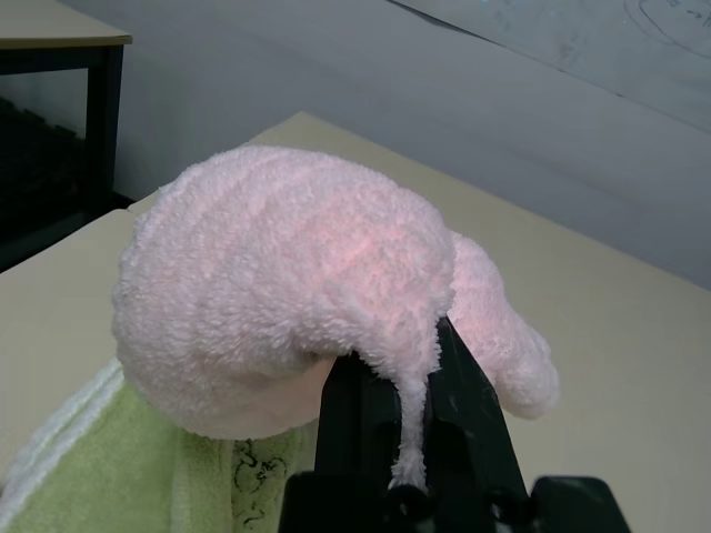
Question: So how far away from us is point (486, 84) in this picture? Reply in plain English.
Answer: About 114.3 centimeters from the camera.

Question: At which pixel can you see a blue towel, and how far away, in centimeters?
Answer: The camera can't see the blue towel from here.

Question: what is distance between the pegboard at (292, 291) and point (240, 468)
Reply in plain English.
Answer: No pegboard in view, so I can't say.

